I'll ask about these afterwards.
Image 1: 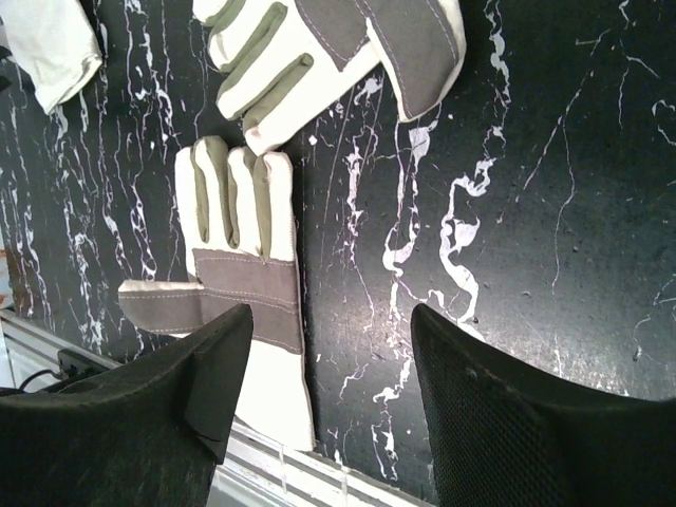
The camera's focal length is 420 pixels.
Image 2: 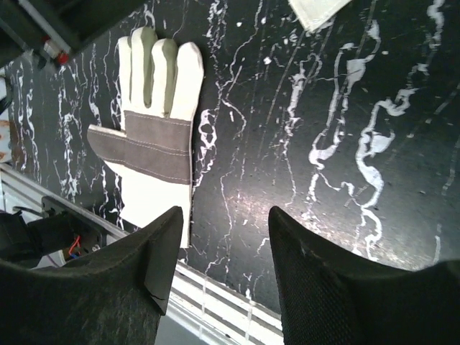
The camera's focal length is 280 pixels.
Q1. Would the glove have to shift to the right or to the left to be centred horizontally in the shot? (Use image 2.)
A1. right

